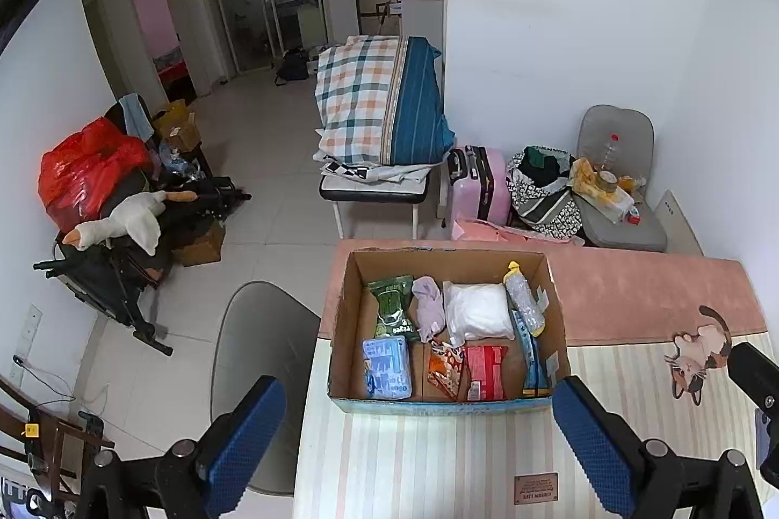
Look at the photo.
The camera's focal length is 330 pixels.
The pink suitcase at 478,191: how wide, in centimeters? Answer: 21 cm
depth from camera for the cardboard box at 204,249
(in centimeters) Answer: 154 cm
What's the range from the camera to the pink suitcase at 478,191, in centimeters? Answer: 117 cm
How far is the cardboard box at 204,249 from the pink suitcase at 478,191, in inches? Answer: 57 in
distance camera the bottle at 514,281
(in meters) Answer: 0.55 m
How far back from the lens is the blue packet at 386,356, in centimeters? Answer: 49 cm
